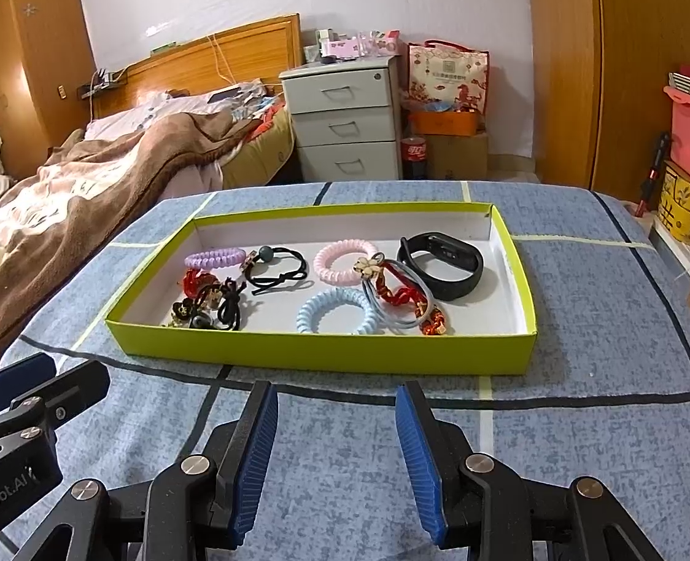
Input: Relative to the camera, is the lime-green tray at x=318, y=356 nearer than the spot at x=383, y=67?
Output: yes
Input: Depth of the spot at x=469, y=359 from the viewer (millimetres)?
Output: About 189 mm.
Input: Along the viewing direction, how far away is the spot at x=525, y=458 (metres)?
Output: Estimated at 0.152 m.
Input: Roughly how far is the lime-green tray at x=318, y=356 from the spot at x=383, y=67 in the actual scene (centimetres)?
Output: The distance is about 122.0 cm.
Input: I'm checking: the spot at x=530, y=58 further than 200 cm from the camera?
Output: no
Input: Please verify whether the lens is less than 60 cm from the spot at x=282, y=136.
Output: no
